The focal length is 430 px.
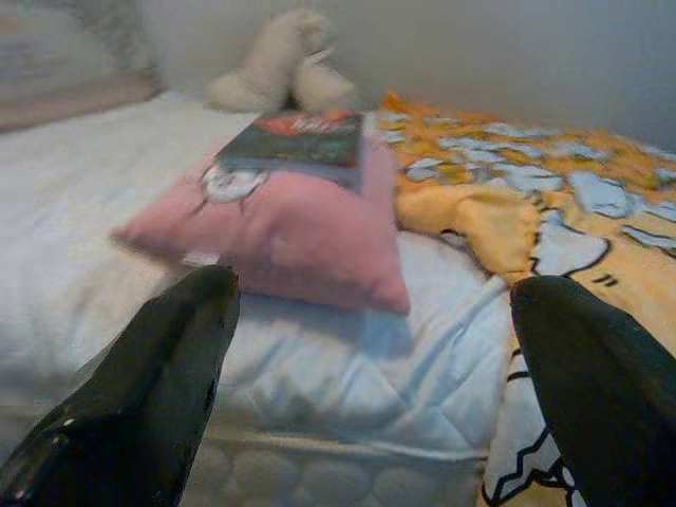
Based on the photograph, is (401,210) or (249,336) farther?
(401,210)

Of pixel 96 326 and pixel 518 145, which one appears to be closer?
pixel 96 326

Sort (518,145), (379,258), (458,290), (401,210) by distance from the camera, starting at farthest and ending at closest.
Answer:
1. (518,145)
2. (401,210)
3. (458,290)
4. (379,258)

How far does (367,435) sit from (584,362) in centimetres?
33.8

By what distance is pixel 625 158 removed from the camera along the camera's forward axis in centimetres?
100.7

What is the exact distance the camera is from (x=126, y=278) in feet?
1.487

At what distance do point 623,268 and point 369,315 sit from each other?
0.833ft

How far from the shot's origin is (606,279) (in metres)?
0.413

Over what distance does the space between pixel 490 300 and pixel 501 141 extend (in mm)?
794

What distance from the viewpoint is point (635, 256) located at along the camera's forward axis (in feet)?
1.416

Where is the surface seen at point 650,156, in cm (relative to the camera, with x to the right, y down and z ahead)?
(75.3, -23.7, 103.7)

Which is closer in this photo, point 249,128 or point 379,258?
point 379,258

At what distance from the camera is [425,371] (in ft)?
1.288

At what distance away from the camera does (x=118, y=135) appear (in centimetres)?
95.3

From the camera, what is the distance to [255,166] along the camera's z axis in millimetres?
421

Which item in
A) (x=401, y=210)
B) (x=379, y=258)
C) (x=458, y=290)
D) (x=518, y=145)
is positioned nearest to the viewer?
(x=379, y=258)

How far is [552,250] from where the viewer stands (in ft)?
1.551

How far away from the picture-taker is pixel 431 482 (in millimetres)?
389

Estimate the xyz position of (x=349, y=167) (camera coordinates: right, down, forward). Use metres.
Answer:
(0.009, -0.085, 0.420)

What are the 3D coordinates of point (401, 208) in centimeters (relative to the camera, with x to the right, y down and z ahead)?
(8.5, -6.3, 59.5)

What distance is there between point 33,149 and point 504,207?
34.06 inches

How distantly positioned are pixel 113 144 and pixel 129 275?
21.88 inches

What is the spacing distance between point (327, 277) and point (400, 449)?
0.548ft
